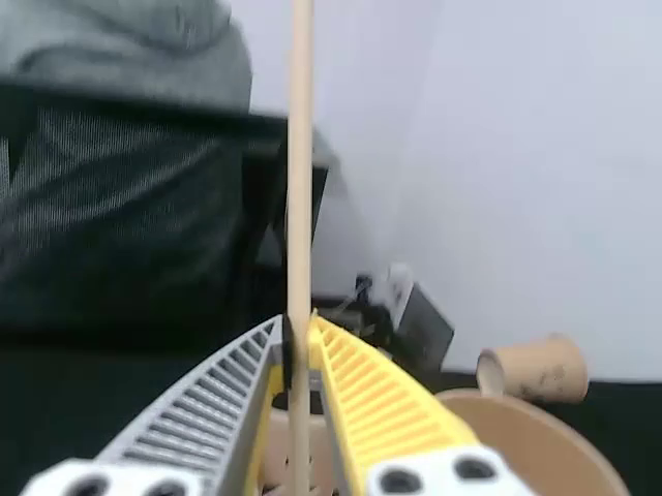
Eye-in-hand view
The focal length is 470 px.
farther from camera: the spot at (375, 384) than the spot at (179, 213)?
no
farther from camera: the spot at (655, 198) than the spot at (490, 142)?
no
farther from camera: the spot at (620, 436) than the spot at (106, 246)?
no
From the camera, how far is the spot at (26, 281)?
24.1 in
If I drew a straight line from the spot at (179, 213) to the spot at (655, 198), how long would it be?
30.3 in
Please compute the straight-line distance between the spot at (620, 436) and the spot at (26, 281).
27.9 in
